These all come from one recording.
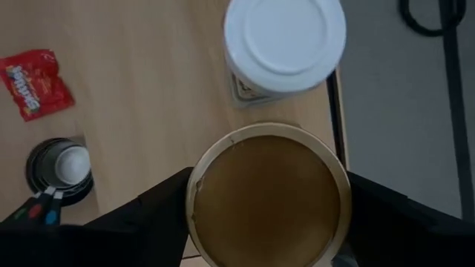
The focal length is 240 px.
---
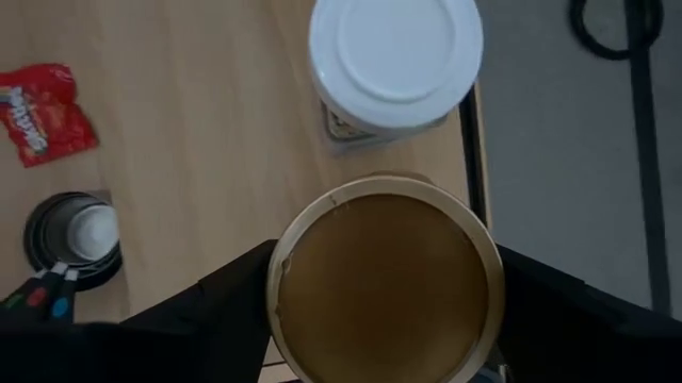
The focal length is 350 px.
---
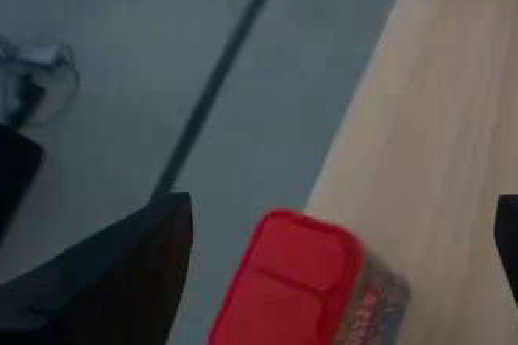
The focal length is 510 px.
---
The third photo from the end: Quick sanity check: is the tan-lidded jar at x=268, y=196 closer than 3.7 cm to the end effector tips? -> Yes.
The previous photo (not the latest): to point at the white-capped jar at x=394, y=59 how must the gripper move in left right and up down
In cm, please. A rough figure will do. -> 0 cm right; 6 cm up.
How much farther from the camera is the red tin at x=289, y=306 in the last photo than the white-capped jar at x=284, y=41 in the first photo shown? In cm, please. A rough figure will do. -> 9 cm.
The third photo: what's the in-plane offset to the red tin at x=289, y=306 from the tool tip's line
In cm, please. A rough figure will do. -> 2 cm left; 6 cm down.
